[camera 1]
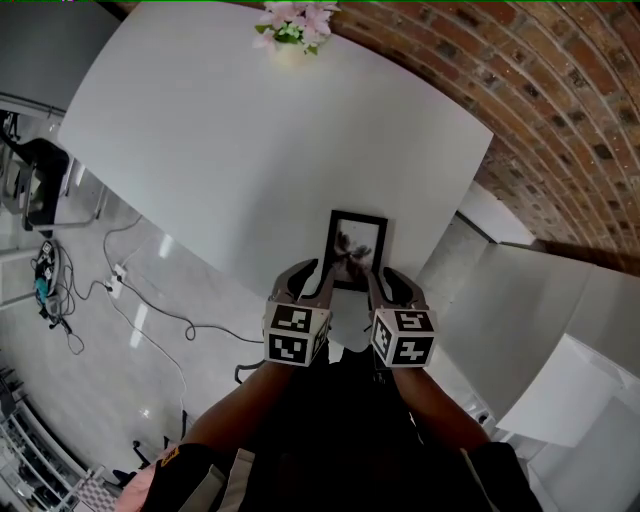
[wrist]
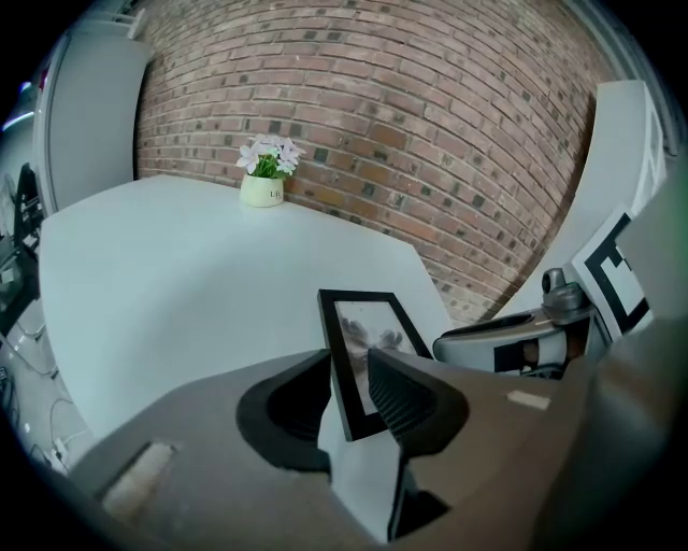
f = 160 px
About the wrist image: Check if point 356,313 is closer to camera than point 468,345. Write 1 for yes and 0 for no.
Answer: 0
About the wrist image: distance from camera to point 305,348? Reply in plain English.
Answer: Point 305,348 has a depth from the camera of 14.3 cm.
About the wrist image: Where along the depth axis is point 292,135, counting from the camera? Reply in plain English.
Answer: Measured from the camera, point 292,135 is 40.1 cm away.
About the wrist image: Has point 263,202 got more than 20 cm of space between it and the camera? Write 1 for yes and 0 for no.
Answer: 1
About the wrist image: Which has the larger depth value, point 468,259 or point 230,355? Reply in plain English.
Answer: For point 468,259 versus point 230,355, the deeper object is point 468,259.
